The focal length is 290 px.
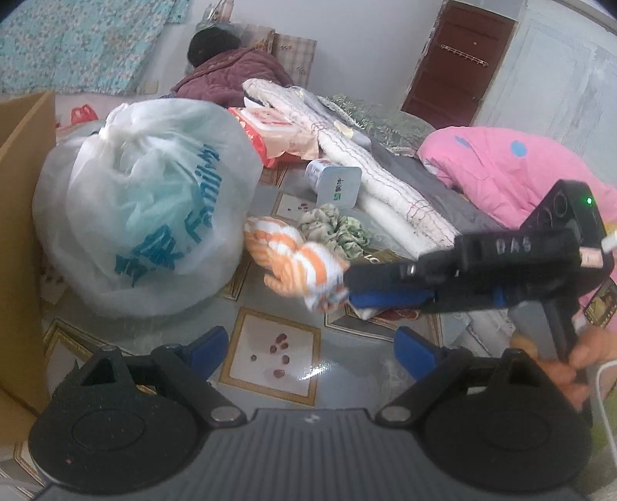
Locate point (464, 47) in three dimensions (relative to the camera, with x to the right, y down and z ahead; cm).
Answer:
(141.9, -201.1, 181.3)

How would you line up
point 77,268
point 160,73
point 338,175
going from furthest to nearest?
1. point 160,73
2. point 338,175
3. point 77,268

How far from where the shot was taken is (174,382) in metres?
0.070

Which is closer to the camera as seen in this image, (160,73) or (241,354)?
(241,354)

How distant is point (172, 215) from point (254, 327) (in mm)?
103

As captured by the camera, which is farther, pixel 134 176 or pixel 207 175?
pixel 207 175

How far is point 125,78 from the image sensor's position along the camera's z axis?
1.133 m

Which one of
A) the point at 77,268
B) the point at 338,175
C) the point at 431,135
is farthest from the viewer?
the point at 431,135

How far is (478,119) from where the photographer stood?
2.018 meters

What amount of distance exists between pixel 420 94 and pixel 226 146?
283.5cm

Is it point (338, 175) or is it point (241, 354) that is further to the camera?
point (338, 175)

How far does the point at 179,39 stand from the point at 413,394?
192.2 centimetres

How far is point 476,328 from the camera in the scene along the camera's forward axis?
0.298 metres

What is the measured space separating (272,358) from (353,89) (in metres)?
2.457

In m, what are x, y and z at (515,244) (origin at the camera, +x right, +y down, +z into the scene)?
(0.077, -0.007, 0.088)

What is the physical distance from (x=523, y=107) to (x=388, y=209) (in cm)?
246.8

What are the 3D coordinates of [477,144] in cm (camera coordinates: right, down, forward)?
(40.8, -29.3, 57.9)

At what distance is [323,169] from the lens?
0.357 meters

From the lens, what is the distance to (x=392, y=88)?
7.525ft

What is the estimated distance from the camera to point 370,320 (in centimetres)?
25.2

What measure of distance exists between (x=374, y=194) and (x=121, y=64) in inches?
66.48

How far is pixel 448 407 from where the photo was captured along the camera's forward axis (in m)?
0.059

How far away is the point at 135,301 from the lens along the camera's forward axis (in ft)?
0.531
